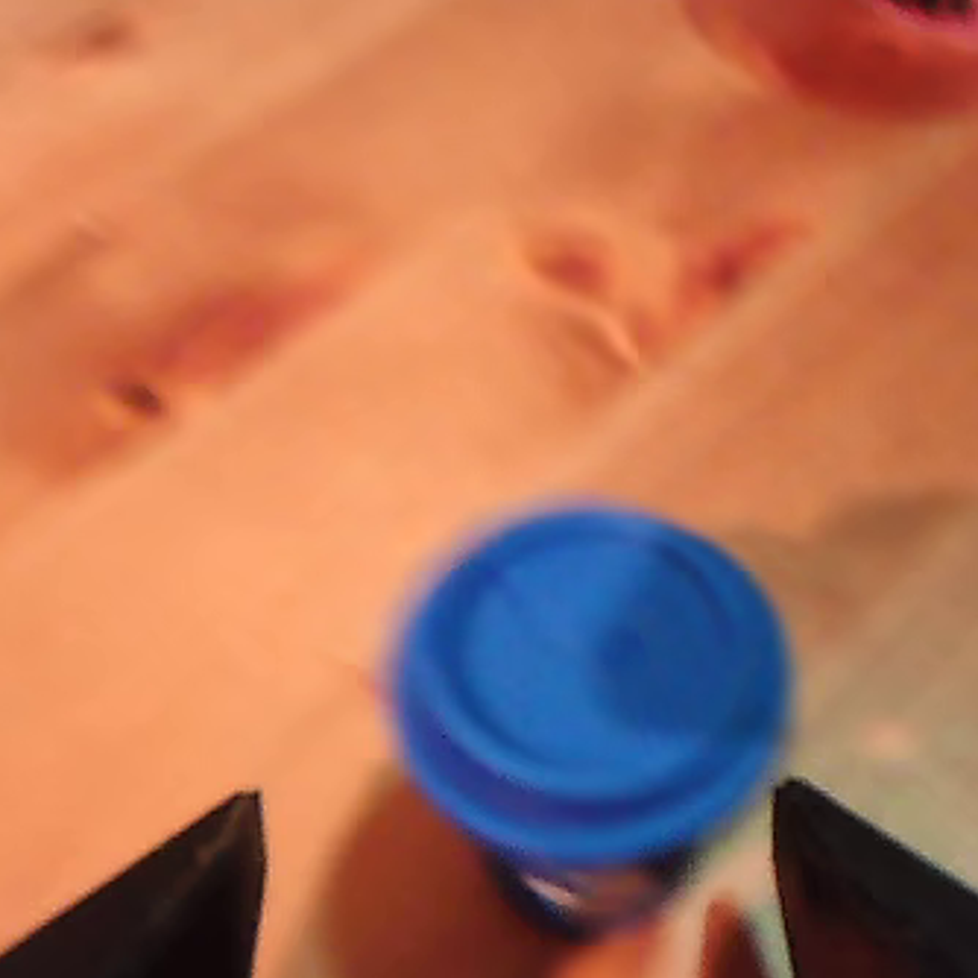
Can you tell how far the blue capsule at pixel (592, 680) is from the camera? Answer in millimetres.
115 mm
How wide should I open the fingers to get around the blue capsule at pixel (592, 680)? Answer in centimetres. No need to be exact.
3 cm
